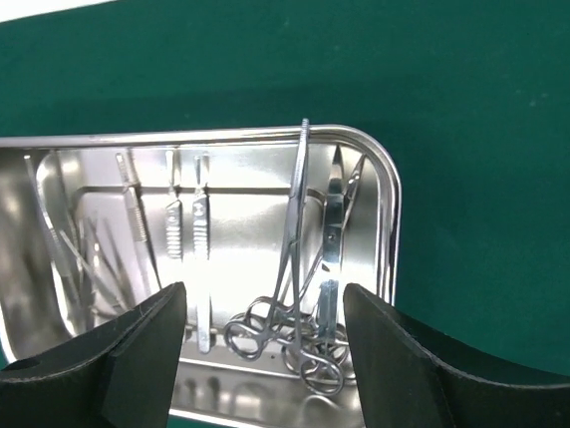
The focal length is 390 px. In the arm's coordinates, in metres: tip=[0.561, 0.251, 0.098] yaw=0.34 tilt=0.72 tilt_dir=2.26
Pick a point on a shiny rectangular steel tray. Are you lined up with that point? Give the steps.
Shiny rectangular steel tray: at (223, 389)
Spot straight below the gripper: (305, 249)
Gap right in the picture ≈ -0.053 m
Gap up in the picture ≈ -0.099 m
Picture right, in the arm's axes = (cos(yaw), sin(yaw)) = (cos(0.34), sin(0.34)) = (0.943, 0.333)
Picture up, in the arm's axes = (-sin(yaw), cos(yaw)) = (-0.333, 0.943)
Move = gap right * picture right + gap up * picture up = -0.053 * (0.943, 0.333) + (-0.099) * (-0.333, 0.943) = (-0.017, -0.111) m
New position = tip + move = (0.561, 0.251) + (-0.017, -0.111) = (0.544, 0.140) m
Length of the move = sqrt((-0.017)^2 + (-0.111)^2) = 0.112 m
Lined up (within 0.02 m)? 0.112 >= 0.02, so no
